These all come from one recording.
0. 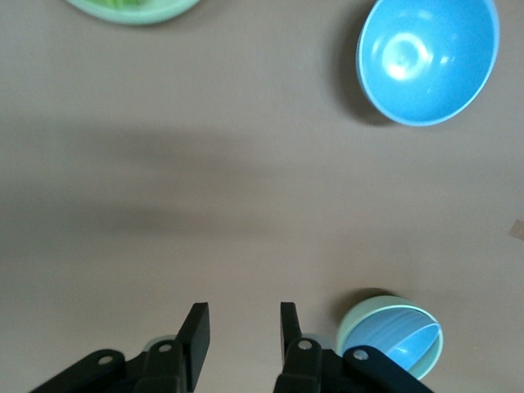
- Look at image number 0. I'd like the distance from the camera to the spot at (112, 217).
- ~37.3 centimeters
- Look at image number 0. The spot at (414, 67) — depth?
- ~34.2 centimeters
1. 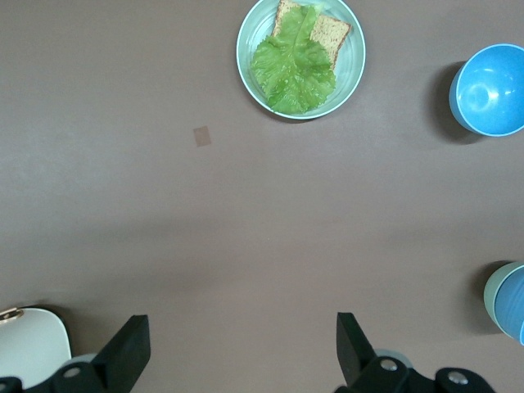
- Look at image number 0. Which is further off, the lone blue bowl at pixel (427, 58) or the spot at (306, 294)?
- the spot at (306, 294)
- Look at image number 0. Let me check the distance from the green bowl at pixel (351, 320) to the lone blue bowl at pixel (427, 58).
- ~31.4 centimeters
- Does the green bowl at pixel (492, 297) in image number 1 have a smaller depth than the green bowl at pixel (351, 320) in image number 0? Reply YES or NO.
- NO
